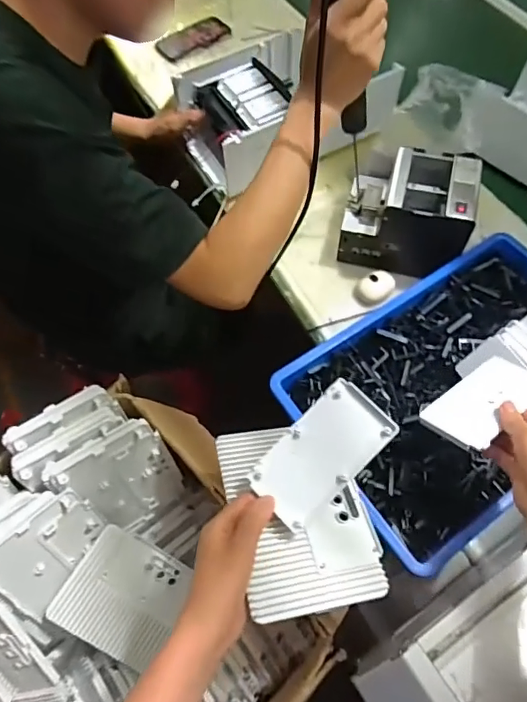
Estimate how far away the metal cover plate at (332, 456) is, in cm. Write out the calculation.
Opposite edges: (378, 407), (274, 513)
Real size ~ 14.0 cm
Apparent size = sqrt((378 - 274)**2 + (513 - 407)**2) = 148 px
Focal length ~ 500 px
Distance from the camera = focal length * real size / apparent size = 500 * 14.0 / 148 = 47.3 cm
